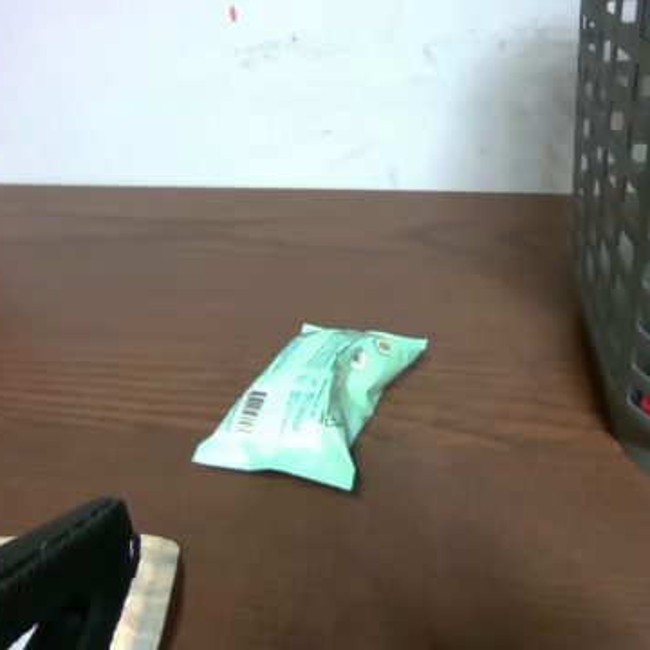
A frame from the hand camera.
the teal packet located at <289, 427> horizontal side vs hand = left
TCP to the teal packet located at <289, 427> along tool axis = 169 mm
